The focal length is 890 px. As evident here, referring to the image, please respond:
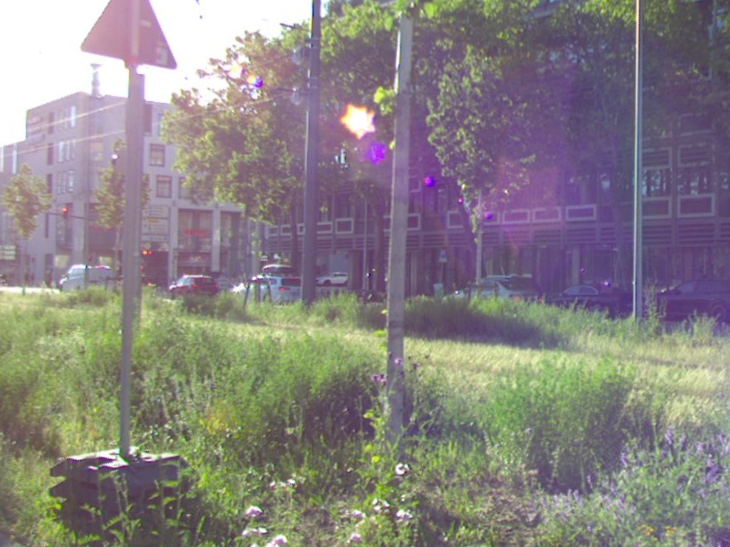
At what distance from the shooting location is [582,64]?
4170cm

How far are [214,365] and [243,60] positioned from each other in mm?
44055

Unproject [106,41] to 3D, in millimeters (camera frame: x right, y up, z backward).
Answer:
(-1363, 1226, -5179)

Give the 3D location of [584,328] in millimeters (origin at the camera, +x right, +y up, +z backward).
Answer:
(4441, -1096, -17751)

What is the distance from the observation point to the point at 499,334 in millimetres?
16541

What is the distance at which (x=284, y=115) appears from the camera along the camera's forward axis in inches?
2090

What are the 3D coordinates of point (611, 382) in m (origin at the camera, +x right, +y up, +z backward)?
(2.80, -1.22, -9.90)

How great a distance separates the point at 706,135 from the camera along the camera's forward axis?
41231 millimetres

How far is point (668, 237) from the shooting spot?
145 feet

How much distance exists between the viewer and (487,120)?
63.8 feet

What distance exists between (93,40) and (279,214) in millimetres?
22627

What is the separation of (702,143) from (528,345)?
2679 cm

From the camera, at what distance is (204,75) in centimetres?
6048

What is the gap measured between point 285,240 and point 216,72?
16577mm

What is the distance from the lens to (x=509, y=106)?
19672 millimetres

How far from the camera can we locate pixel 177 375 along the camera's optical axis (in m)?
8.70

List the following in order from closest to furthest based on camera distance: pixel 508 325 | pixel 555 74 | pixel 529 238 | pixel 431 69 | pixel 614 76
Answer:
1. pixel 508 325
2. pixel 555 74
3. pixel 614 76
4. pixel 431 69
5. pixel 529 238

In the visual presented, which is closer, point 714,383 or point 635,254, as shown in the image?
point 714,383

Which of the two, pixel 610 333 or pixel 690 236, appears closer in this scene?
pixel 610 333

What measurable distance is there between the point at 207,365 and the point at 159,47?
12.3 ft

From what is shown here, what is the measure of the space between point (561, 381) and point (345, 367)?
11.7 ft

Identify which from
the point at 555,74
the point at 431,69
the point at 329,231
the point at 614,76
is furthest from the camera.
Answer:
the point at 329,231

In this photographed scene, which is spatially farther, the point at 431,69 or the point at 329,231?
the point at 329,231
